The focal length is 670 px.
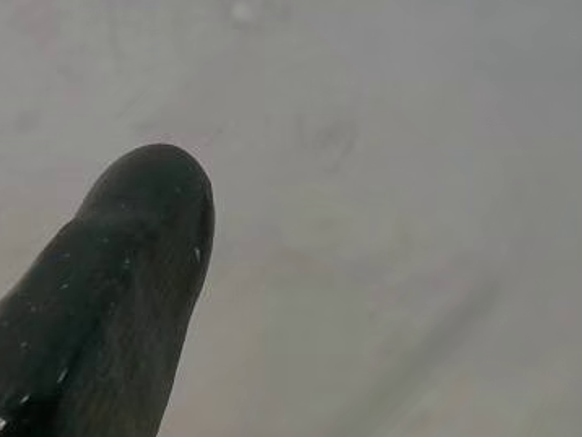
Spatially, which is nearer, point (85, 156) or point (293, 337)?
point (85, 156)

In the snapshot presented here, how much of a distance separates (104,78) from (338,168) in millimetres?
123

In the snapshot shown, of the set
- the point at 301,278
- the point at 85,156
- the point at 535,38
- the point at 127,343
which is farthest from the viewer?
the point at 301,278

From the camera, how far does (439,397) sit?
1.557 ft

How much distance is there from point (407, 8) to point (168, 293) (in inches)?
9.50

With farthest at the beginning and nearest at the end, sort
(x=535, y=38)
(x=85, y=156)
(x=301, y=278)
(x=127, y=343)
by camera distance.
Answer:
(x=301, y=278) > (x=85, y=156) > (x=535, y=38) > (x=127, y=343)

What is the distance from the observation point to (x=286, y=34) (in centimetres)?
30.2

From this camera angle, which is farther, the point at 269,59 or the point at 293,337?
the point at 293,337

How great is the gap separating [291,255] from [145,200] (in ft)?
1.002

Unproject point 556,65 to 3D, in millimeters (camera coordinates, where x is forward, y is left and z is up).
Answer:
(308, -131, 75)

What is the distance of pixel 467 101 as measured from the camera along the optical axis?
1.055ft

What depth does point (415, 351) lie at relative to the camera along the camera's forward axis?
444mm

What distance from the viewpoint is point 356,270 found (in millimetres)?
398

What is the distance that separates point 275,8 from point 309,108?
5.4cm

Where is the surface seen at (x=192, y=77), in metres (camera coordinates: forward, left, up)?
(0.318, 0.046, 0.067)

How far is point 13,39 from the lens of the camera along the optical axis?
30.8 centimetres

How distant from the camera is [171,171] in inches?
3.79

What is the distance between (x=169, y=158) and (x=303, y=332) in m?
0.344

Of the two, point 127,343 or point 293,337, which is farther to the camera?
point 293,337

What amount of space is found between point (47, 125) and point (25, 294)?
11.35 inches

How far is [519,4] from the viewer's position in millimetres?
288

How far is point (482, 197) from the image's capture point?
0.360 meters

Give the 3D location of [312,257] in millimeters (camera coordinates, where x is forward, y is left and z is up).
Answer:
(391, -14, -23)
